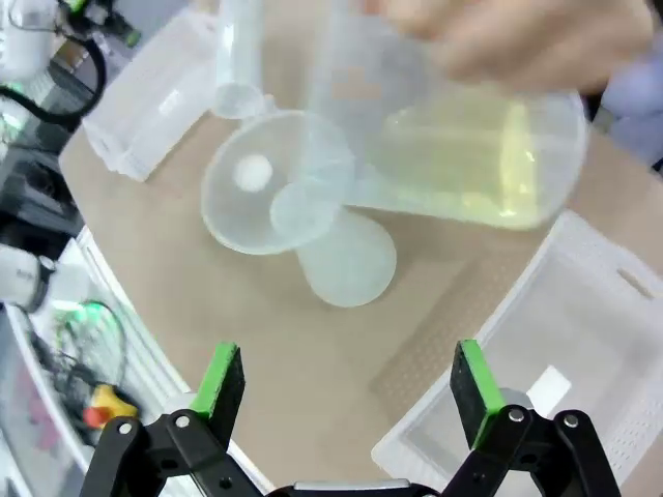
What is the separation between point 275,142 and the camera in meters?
0.26

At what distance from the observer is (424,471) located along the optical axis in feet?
1.10

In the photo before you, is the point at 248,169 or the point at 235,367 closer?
the point at 235,367

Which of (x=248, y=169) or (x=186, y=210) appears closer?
(x=248, y=169)

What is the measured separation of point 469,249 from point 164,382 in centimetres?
57.6

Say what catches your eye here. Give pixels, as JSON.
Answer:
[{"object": "flask", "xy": [349, 262]}]

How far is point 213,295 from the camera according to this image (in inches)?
18.48

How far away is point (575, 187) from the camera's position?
378mm

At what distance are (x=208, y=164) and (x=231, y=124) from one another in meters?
0.07

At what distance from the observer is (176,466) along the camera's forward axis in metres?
0.09

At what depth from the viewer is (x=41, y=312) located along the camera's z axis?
2.023 feet

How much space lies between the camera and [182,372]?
0.45m

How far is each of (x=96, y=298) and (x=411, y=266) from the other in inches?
27.03

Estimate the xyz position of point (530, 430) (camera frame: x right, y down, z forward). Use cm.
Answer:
(5.4, 4.8, 8.5)

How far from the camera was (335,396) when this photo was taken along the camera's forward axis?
0.39m

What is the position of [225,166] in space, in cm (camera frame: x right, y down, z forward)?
(-7.4, -6.0, 24.5)

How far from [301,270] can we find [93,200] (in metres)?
0.46

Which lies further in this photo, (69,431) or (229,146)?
(69,431)
